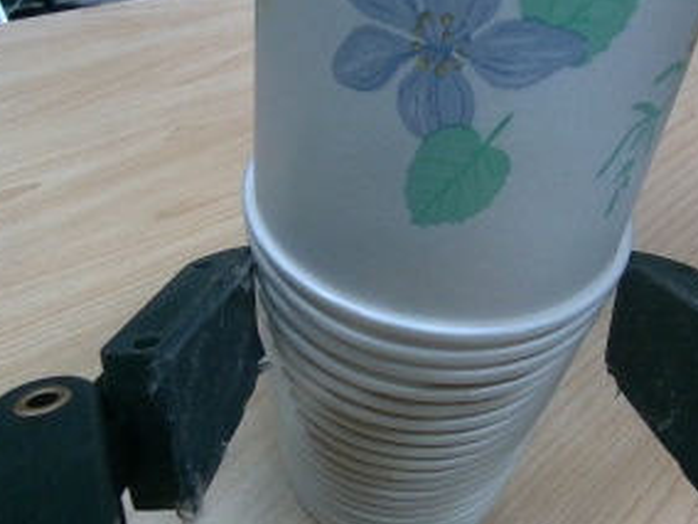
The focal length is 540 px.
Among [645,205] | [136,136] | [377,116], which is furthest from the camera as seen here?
[136,136]

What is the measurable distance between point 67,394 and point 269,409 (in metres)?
0.12

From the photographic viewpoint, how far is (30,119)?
296mm

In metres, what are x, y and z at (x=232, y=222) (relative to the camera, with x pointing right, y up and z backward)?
(-0.051, 0.017, -0.239)

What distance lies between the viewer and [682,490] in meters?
0.15

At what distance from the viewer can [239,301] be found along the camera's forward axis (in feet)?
0.28

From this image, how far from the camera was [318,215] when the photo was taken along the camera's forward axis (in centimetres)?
6.3

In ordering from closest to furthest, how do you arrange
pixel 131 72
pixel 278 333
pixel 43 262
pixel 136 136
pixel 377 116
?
pixel 377 116 → pixel 278 333 → pixel 43 262 → pixel 136 136 → pixel 131 72

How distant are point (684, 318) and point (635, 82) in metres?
0.05

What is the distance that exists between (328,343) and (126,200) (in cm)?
20.6

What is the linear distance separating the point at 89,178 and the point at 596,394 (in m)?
0.24

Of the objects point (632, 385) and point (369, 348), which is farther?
point (632, 385)

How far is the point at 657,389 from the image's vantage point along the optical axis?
8.4 cm

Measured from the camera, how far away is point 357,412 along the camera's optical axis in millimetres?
80

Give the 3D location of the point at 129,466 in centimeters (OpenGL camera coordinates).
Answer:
(-2.8, -2.6, -6.9)

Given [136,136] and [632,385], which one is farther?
[136,136]

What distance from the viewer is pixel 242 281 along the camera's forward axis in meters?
0.09

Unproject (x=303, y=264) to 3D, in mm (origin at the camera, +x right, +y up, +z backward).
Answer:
(-6, 0, -69)

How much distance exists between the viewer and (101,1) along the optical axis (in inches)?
72.62

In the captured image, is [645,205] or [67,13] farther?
[67,13]

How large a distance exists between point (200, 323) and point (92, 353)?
0.454 ft

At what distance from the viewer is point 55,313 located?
0.20 meters
